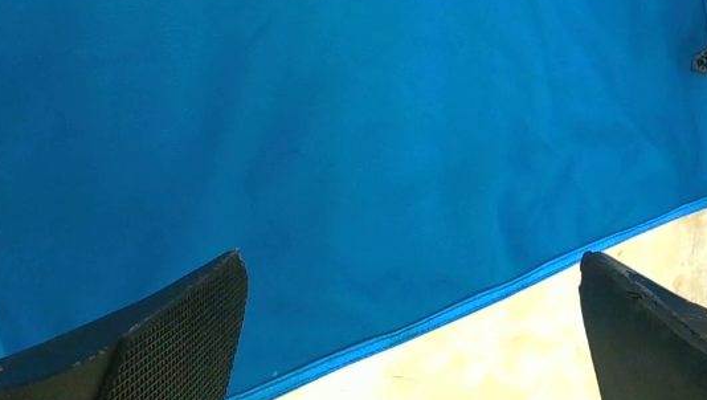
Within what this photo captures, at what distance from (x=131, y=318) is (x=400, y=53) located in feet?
0.738

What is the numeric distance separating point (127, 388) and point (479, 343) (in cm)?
26.2

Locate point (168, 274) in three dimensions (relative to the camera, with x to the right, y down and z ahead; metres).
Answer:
(-0.078, 0.032, 0.252)

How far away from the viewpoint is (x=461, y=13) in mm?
312

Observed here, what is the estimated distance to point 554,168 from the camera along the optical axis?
1.129 ft

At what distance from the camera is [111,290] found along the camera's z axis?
0.243 meters

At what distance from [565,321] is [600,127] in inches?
5.03

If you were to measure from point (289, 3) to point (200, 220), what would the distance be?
0.108 m

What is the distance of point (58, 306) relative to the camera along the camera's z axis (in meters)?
0.235

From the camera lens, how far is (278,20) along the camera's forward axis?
0.269 metres

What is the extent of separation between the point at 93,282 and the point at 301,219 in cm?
9.0

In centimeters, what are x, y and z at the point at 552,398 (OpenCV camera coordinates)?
(12.6, 12.5, 35.1)

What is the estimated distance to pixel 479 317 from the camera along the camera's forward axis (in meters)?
0.325

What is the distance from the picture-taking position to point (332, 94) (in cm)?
28.1

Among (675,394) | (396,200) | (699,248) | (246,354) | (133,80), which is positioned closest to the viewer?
(675,394)

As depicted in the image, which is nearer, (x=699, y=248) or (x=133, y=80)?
(x=133, y=80)

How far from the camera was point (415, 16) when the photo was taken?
299 millimetres

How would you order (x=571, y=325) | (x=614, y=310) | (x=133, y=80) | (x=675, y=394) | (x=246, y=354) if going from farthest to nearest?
1. (x=571, y=325)
2. (x=246, y=354)
3. (x=133, y=80)
4. (x=614, y=310)
5. (x=675, y=394)

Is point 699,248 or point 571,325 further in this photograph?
point 699,248

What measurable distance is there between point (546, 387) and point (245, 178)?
0.228m

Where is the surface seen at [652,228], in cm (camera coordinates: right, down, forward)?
(21.4, 2.0, 38.9)

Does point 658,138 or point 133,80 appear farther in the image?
point 658,138

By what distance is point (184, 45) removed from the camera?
252 millimetres
